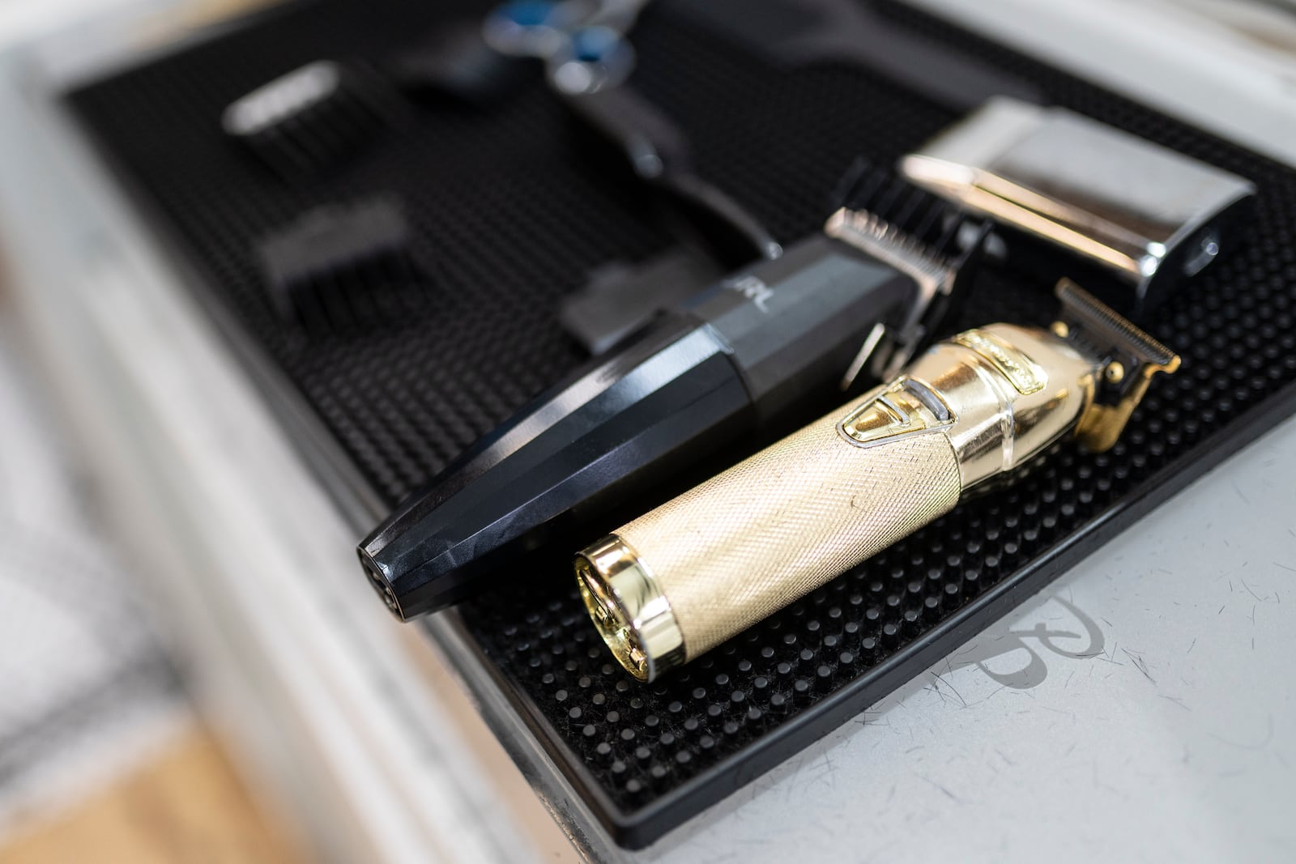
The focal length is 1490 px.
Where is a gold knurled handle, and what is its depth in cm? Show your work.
Position in the image: (788, 525)
Opposite edges: (654, 585), (952, 447)
Span in the image = sqrt((952 - 654)^2 + (585 - 447)^2) = 328 px
True span: about 7.0 cm
Depth = focal length * true span / span in the image = 1490 * 7.0 / 328 = 31.8 cm
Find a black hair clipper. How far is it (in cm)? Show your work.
Position in the image: (675, 395)
Opposite edges: (375, 582), (956, 229)
Span in the image = sqrt((956 - 375)^2 + (582 - 229)^2) = 680 px
True span: about 15.4 cm
Depth = focal length * true span / span in the image = 1490 * 15.4 / 680 = 33.7 cm
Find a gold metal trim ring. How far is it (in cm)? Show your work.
Position in the image: (628, 608)
Opposite edges: (594, 544), (664, 671)
Span in the image = sqrt((664 - 594)^2 + (671 - 544)^2) = 145 px
True span: about 3.0 cm
Depth = focal length * true span / span in the image = 1490 * 3.0 / 145 = 30.8 cm
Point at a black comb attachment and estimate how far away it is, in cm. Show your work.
Position in the image: (313, 117)
Opposite edges: (230, 136), (398, 96)
Span in the image = sqrt((398 - 230)^2 + (136 - 96)^2) = 173 px
True span: about 5.9 cm
Depth = focal length * true span / span in the image = 1490 * 5.9 / 173 = 50.8 cm
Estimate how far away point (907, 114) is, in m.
0.473
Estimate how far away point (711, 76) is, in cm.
51.8
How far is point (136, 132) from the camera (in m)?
0.524
